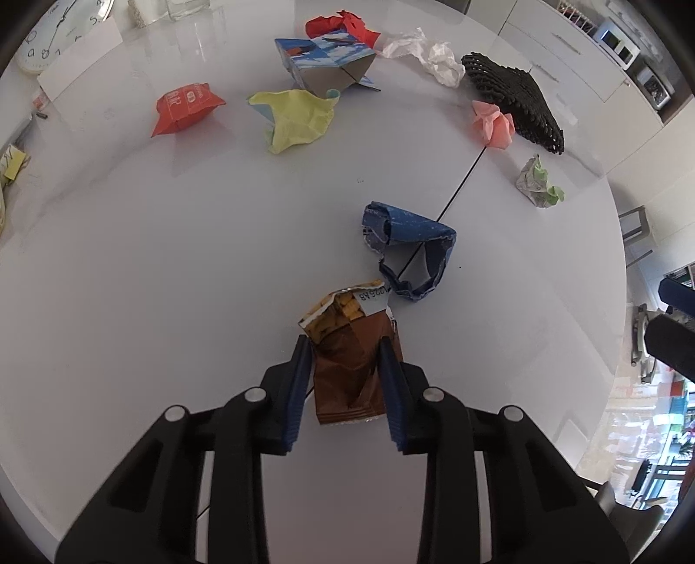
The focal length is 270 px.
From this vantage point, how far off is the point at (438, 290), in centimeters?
About 14.2cm from the camera.

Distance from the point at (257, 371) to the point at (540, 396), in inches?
I get 7.0in.

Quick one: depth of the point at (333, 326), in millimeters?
109mm or so.

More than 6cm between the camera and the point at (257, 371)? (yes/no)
yes

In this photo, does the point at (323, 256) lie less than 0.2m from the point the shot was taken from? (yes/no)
yes

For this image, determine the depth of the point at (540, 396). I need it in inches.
It's about 5.2in away.

